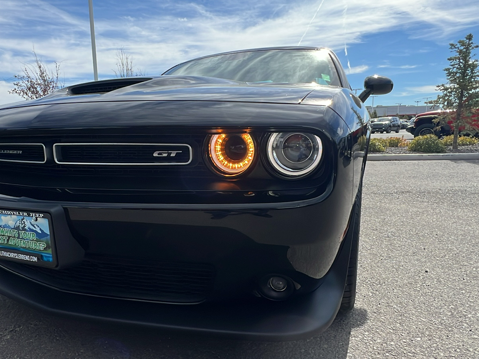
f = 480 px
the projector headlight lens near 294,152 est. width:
0.2 m
